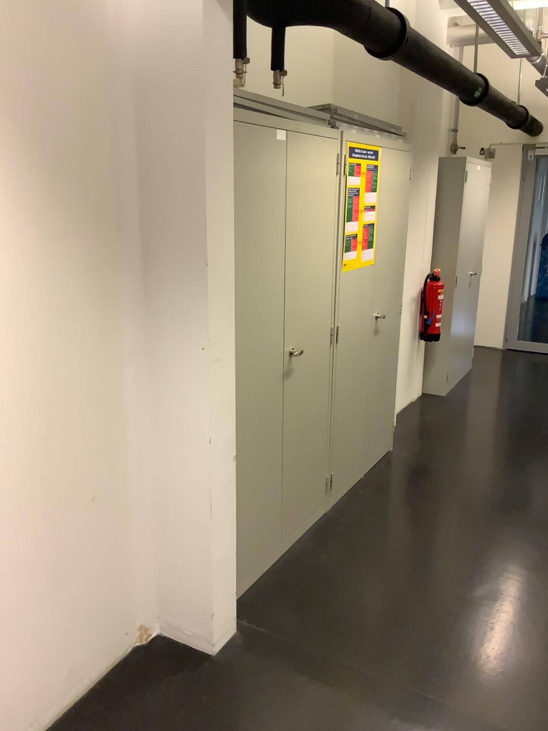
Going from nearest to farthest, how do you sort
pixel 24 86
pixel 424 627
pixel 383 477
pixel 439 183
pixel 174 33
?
1. pixel 24 86
2. pixel 174 33
3. pixel 424 627
4. pixel 383 477
5. pixel 439 183

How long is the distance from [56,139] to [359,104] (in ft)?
7.79

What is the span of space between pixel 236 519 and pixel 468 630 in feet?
3.22

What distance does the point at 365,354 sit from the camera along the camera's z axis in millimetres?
3508

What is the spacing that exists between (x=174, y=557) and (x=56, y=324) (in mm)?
955

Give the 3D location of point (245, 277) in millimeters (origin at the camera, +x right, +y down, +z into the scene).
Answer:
(-110, -334, 2379)

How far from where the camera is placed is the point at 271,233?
8.05 ft

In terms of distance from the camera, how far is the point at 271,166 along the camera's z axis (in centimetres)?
239

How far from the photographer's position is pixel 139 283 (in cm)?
206

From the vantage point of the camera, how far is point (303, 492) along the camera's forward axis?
3063 millimetres

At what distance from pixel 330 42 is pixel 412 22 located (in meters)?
0.75

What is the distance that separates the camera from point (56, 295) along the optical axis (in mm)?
1769

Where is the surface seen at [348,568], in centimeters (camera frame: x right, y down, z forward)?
(33, 90, 279)

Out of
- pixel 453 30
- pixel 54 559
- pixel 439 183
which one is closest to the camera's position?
pixel 54 559

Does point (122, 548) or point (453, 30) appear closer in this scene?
point (122, 548)

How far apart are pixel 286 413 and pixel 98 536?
3.33 ft

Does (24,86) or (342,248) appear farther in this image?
(342,248)

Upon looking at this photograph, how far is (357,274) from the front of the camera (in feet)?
10.6

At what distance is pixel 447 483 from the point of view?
3.64 meters

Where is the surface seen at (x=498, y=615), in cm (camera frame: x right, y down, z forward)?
(89, 99, 250)

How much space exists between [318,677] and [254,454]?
85 cm

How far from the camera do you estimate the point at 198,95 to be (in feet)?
5.89

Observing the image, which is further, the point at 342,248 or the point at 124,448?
the point at 342,248
